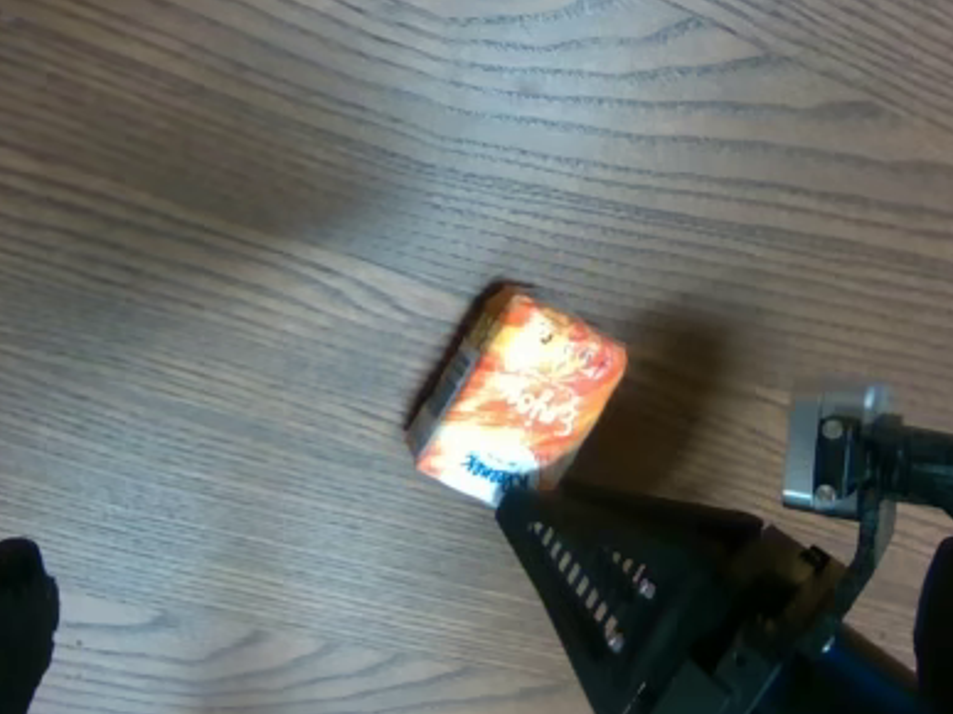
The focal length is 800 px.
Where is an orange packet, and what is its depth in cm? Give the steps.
Location: (530, 375)
Opposite edges: (463, 490), (565, 316)
Size in the image = √((565 − 463)² + (490 − 316)²) = 202 px
Real size ≈ 7.4 cm
Depth = focal length × real size / size in the image = 800 × 7.4 / 202 = 29.3 cm
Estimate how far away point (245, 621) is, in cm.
32.8
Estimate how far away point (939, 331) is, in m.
0.343
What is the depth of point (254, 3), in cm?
25.5
